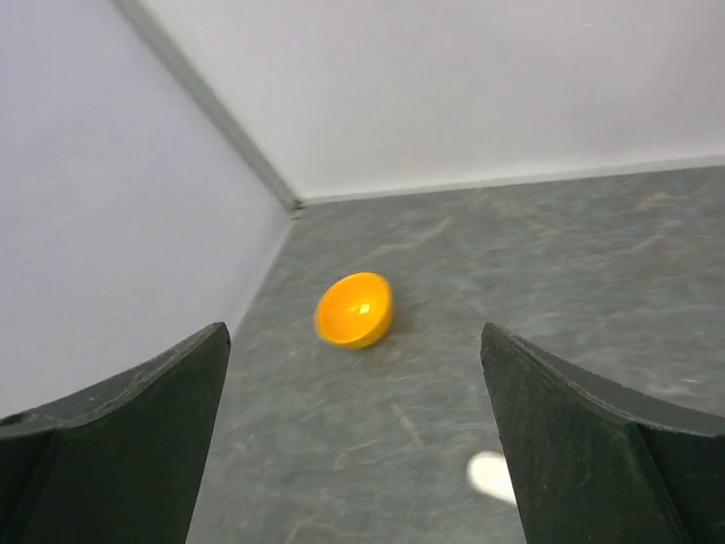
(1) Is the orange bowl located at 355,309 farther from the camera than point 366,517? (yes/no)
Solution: yes
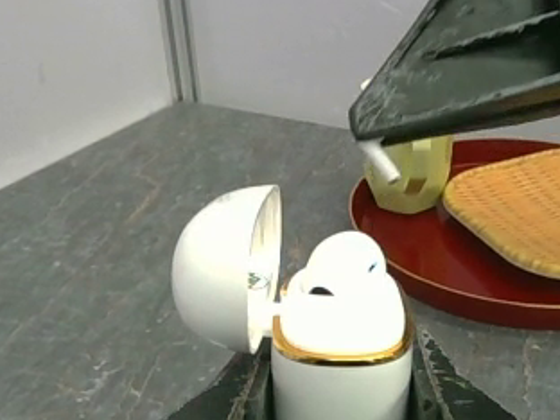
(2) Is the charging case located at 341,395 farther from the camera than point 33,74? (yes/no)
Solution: no
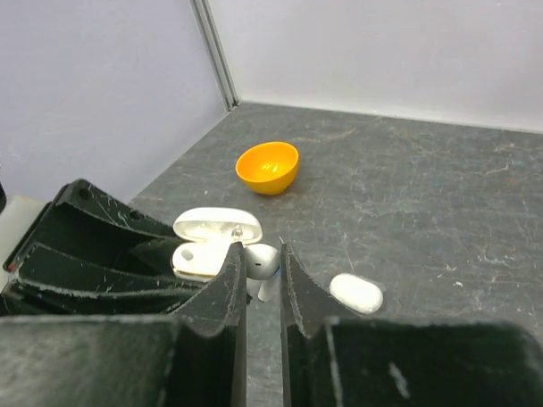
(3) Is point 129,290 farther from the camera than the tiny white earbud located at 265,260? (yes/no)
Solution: yes
